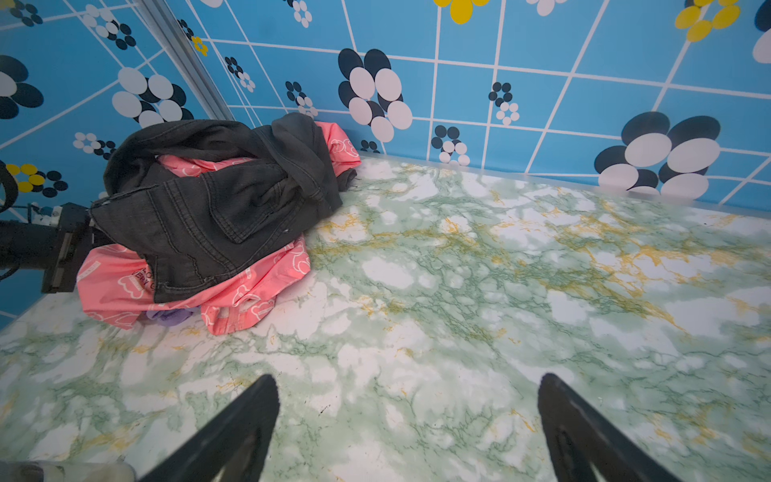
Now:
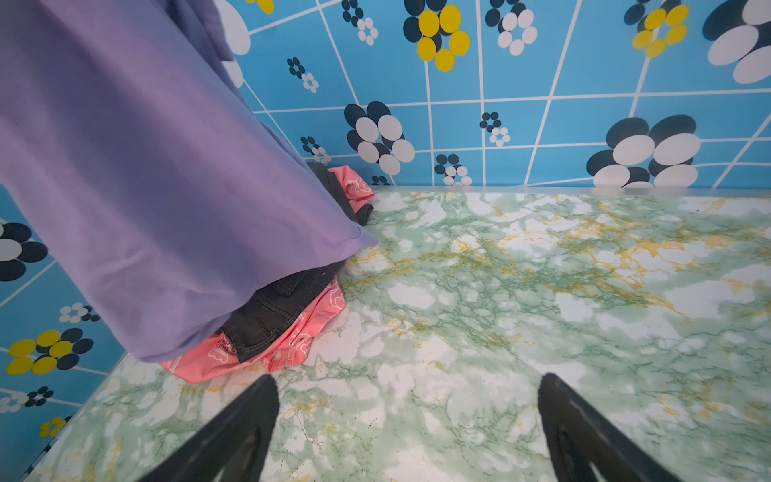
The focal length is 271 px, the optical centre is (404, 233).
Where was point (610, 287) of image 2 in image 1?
[608, 291]
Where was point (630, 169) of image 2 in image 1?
[640, 171]
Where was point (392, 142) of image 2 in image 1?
[388, 103]
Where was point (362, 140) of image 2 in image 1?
[354, 95]
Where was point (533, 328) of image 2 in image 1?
[519, 325]
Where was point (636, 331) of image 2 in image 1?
[632, 342]
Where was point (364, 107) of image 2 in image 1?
[361, 55]
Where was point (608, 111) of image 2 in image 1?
[630, 101]
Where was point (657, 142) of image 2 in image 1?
[674, 144]
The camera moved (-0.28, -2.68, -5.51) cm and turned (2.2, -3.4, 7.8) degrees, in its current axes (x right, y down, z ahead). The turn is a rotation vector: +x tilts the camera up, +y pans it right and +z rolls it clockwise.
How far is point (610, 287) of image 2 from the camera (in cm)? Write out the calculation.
Match in image 1: (608, 291)
Lens distortion: small
Corrected for the turn = (608, 291) rotated by (-2.2, 3.4, -7.8) degrees = (643, 274)
Parallax in x = 643 - 610 = 33 px
Pixels from centre = 643 - 404 = 239 px
Depth = (focal length × move right - pixels from centre × move ahead) / parallax = (271 × (-0.28) - 239 × (-5.51)) / 33 = (-75.88 - (-1316.89)) / 33 = 1241.01 / 33 = 37.6 cm
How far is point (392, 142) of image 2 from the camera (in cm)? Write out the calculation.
Match in image 1: (388, 103)
Lens distortion: small, but non-square pixels can throw off triangulation
Estimated depth ≈ 60.5 cm
